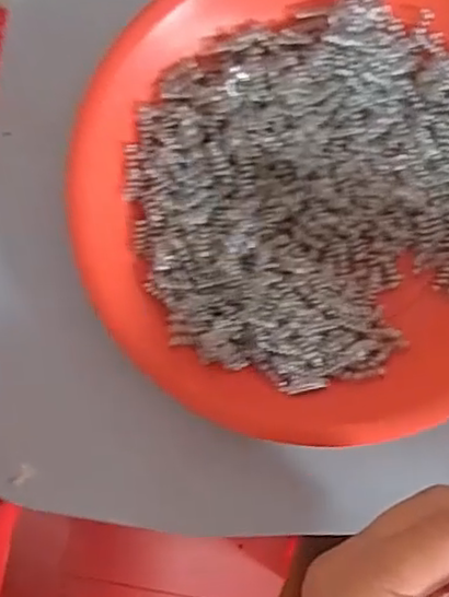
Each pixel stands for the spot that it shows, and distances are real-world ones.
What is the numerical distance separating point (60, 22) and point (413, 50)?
0.486 feet

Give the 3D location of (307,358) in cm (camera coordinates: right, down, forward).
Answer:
(3.3, 2.4, 28.3)

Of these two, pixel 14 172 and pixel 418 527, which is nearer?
pixel 418 527

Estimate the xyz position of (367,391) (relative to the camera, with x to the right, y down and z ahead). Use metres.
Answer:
(0.056, 0.037, 0.278)

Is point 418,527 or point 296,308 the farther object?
point 296,308

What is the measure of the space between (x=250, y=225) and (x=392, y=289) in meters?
0.06

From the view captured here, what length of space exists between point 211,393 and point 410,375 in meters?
0.08

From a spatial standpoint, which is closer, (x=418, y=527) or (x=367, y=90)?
(x=418, y=527)

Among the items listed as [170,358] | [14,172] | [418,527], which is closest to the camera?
[418,527]

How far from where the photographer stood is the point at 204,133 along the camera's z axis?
301mm

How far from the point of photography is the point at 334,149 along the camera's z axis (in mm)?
299

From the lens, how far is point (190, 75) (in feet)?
1.01

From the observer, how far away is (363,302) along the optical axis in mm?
292

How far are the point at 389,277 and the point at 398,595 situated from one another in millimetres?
138

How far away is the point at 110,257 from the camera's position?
0.956 feet

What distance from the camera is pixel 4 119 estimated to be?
1.073ft

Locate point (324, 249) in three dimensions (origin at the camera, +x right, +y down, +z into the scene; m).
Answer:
(0.041, -0.019, 0.297)

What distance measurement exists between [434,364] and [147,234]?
12.5 centimetres

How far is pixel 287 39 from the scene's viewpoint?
0.31 metres

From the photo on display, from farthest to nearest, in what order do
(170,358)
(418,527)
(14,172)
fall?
(14,172) > (170,358) > (418,527)

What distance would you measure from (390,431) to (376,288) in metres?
0.06

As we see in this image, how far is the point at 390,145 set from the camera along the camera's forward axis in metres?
0.30

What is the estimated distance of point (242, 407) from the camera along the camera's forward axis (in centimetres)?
27.6
